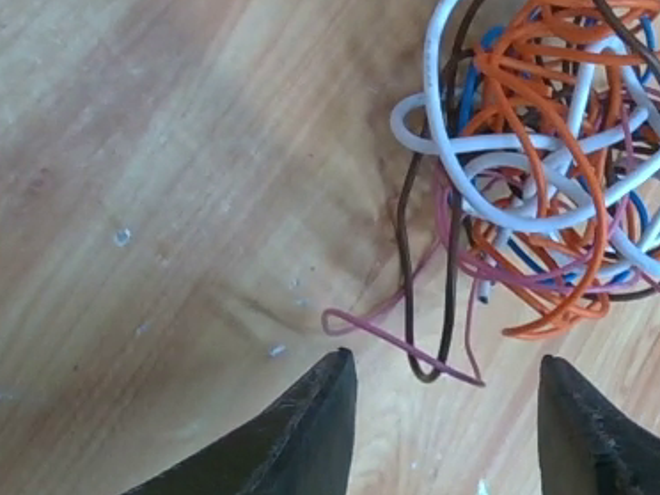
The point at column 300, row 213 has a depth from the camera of 0.16 meters.
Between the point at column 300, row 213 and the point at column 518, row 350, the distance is 0.09 meters.
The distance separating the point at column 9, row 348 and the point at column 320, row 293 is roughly 0.06 meters.
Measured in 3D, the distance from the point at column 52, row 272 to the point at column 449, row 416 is 0.11 meters.
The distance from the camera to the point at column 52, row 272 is 0.13 meters.
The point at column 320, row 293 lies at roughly 0.16 meters from the camera.
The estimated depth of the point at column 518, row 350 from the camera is 0.21 meters.
